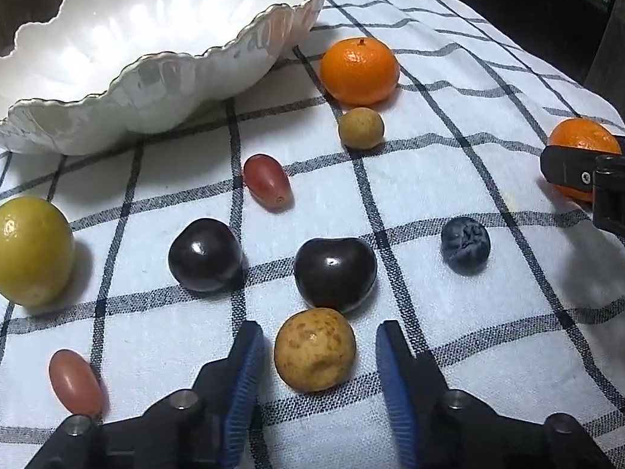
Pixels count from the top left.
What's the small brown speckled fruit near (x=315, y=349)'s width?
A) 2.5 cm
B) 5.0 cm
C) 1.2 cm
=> A
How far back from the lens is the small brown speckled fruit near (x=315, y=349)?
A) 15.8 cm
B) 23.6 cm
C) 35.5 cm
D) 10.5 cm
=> D
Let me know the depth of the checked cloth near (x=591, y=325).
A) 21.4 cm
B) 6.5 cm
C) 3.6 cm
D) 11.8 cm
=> D
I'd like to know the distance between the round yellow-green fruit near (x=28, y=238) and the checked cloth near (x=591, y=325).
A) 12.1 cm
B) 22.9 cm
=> B
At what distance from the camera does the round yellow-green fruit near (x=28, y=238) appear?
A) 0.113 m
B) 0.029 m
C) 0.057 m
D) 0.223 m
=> A
